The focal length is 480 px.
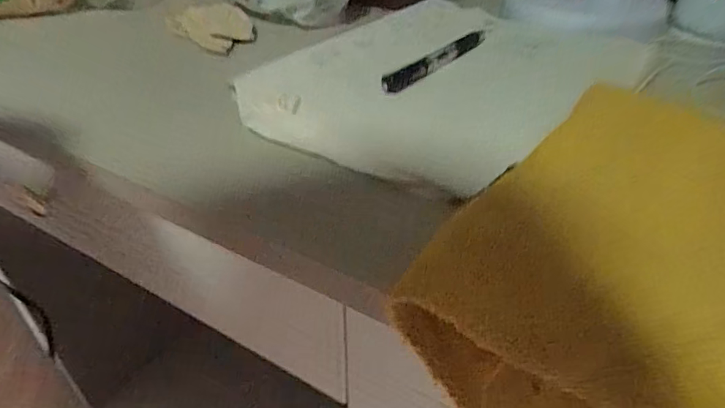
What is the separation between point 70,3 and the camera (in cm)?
48.2

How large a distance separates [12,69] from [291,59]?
1.074 feet

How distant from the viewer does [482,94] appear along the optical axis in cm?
40.5

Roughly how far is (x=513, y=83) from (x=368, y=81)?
13.5cm

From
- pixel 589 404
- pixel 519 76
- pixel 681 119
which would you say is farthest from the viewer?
pixel 681 119

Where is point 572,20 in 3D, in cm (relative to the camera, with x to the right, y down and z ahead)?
(17.7, -15.5, 40.2)

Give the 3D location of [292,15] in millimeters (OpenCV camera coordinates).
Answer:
(-66, -178, 451)

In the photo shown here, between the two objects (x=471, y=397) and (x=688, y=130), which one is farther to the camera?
(x=688, y=130)

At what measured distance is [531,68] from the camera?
40.6 centimetres

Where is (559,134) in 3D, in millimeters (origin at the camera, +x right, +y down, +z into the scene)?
(98, -35, 237)

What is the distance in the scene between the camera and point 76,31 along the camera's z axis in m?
0.50

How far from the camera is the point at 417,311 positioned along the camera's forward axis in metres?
0.16

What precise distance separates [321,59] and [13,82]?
1.161 feet

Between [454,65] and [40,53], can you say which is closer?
[454,65]

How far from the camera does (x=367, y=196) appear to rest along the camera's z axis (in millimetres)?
258

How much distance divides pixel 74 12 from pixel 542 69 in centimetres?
46.3

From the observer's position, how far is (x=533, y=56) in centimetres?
39.7

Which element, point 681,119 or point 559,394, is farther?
point 681,119

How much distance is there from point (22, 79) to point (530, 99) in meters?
0.51

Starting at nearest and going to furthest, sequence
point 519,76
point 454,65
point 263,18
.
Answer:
point 454,65
point 519,76
point 263,18

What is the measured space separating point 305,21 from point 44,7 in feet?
0.87

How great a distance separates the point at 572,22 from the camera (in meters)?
0.40

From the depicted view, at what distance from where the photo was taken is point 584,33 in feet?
1.29
